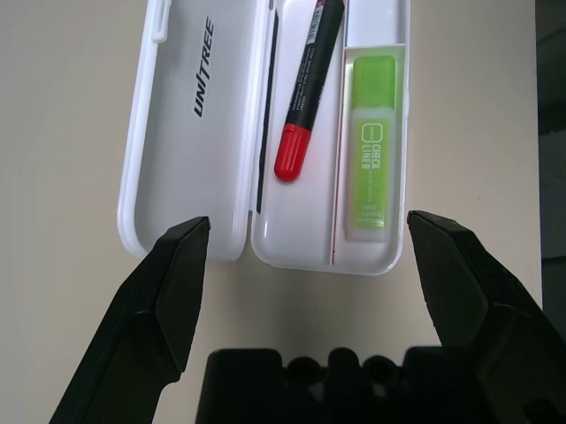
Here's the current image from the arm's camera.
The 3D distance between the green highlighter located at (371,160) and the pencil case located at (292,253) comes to 7.1cm.
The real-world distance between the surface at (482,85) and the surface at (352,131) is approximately 8.2cm.
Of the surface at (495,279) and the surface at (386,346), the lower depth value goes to the surface at (495,279).
